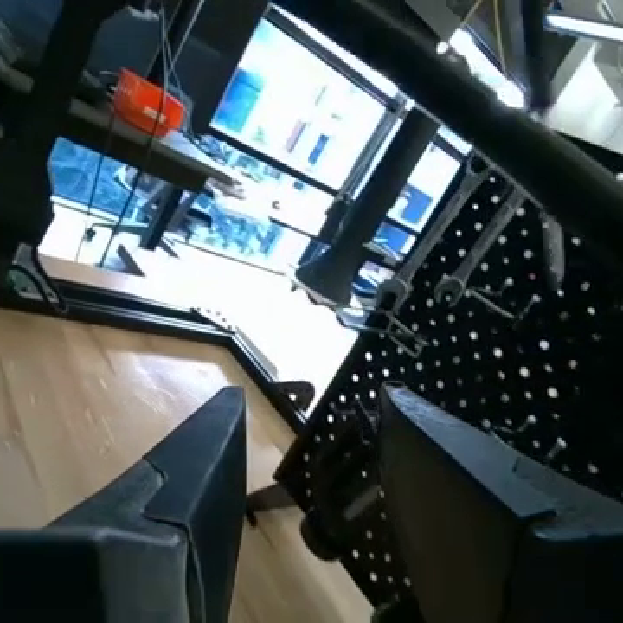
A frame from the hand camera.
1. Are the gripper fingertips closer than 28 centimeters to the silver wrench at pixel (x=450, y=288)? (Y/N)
N.
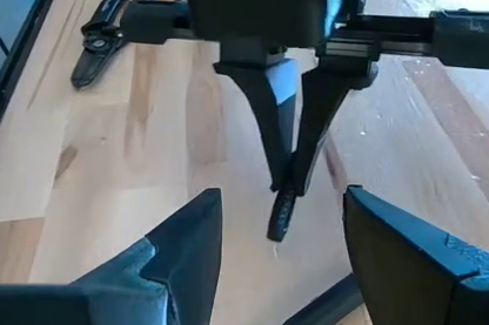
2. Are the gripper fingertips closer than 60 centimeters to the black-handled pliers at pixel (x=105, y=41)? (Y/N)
Y.
